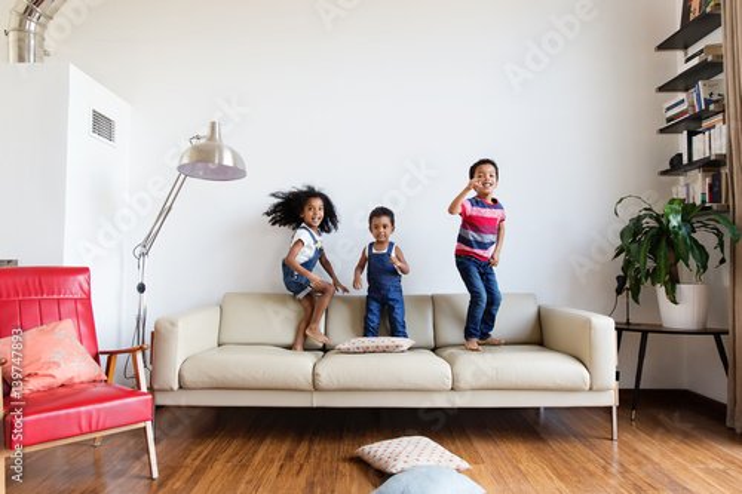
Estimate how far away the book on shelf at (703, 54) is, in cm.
301.1
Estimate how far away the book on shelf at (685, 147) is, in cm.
324.8
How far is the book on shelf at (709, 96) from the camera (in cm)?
309.4
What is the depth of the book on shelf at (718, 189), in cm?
301.2
